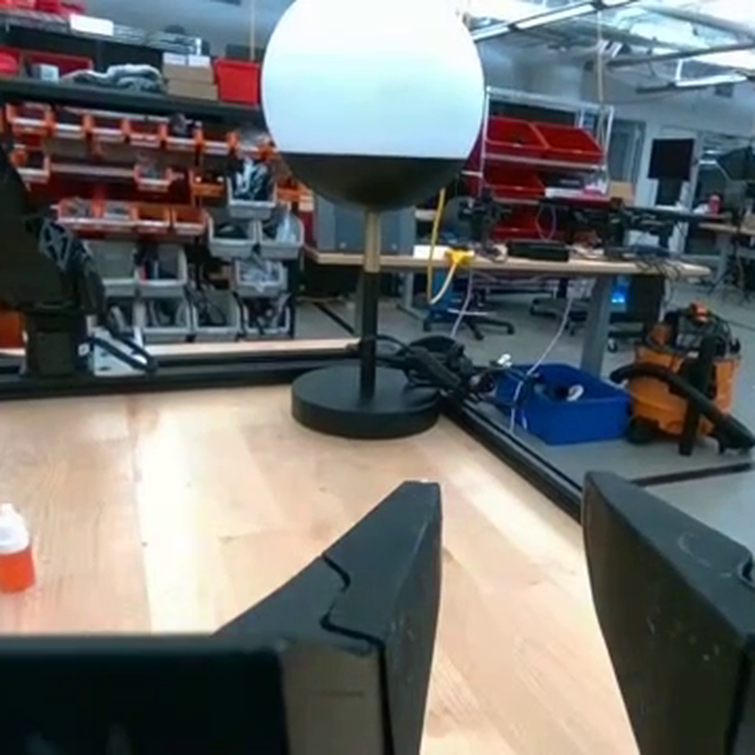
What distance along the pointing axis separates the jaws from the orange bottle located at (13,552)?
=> 22.6 cm
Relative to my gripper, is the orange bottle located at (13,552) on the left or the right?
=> left
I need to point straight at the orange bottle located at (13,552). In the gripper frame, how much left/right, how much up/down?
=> left by 25.8 cm, down by 16.9 cm
